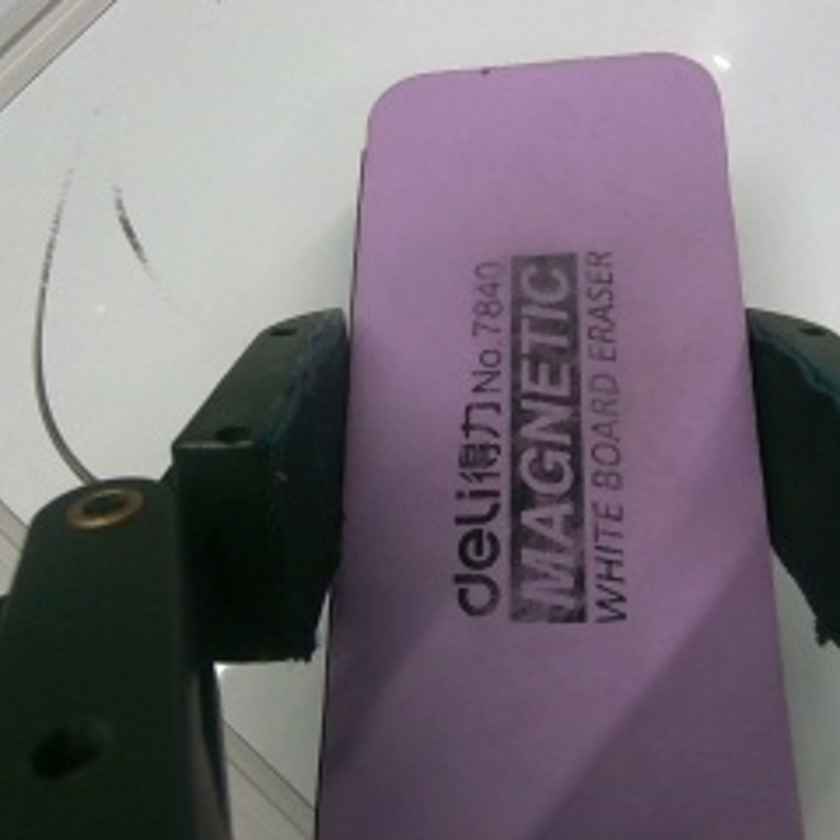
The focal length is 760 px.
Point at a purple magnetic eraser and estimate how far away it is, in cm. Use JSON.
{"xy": [554, 694], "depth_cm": 8.4}
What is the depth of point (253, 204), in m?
0.14
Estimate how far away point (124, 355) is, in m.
0.13
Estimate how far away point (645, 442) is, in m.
0.09
